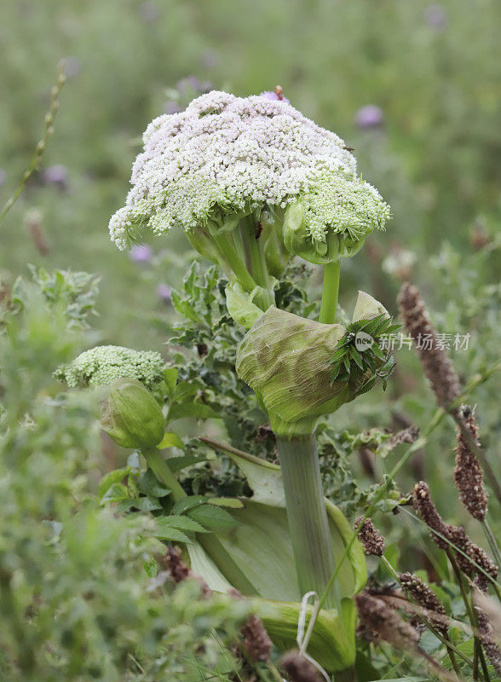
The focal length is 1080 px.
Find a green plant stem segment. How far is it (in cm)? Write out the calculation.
Pixel: (308, 516)
Edges: (294, 437), (326, 606)
Apparent span = √((326 − 294)² + (606 − 437)²) = 172 px
Actual span ≈ 8.2 cm
Depth = focal length × actual span / apparent span = 1080 × 8.2 / 172 = 51.5 cm
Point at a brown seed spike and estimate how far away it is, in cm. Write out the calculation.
Pixel: (428, 347)
Edges: (402, 286), (452, 401)
Apparent span = √((452 − 402)² + (401 − 286)²) = 125 px
Actual span ≈ 5.7 cm
Depth = focal length × actual span / apparent span = 1080 × 5.7 / 125 = 49.2 cm
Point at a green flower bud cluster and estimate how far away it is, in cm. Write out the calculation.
Pixel: (113, 368)
Edges: (57, 369), (163, 367)
Apparent span = √((163 − 57)² + (369 − 367)²) = 106 px
Actual span ≈ 5.2 cm
Depth = focal length × actual span / apparent span = 1080 × 5.2 / 106 = 53.0 cm
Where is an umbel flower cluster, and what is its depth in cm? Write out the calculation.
Pixel: (244, 172)
Edges: (135, 167), (377, 193)
Apparent span = √((377 − 135)² + (193 − 167)²) = 243 px
Actual span ≈ 11.3 cm
Depth = focal length × actual span / apparent span = 1080 × 11.3 / 243 = 50.2 cm
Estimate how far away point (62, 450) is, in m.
0.378
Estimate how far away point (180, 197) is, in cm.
49.4
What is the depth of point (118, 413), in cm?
50.6
